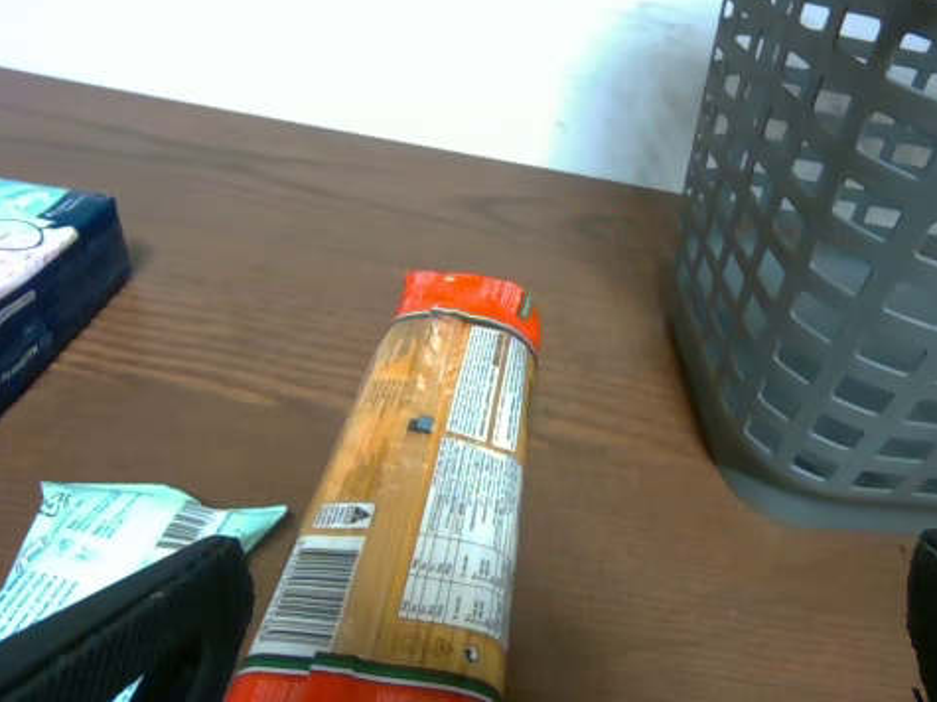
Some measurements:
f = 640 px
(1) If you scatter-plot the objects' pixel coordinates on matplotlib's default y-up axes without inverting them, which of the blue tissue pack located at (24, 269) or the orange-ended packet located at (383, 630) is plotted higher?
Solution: the orange-ended packet
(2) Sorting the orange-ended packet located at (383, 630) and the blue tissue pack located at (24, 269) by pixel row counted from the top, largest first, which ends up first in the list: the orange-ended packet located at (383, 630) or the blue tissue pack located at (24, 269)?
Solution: the orange-ended packet
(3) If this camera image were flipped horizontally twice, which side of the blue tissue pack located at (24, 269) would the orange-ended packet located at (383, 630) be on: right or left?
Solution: right
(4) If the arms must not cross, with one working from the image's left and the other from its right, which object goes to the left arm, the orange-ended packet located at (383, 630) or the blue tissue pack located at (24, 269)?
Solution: the blue tissue pack
